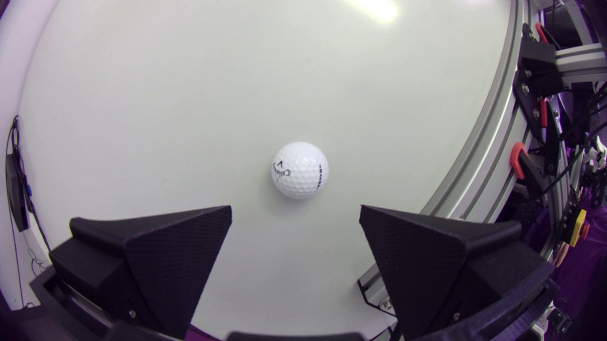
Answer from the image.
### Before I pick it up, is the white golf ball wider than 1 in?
Yes.

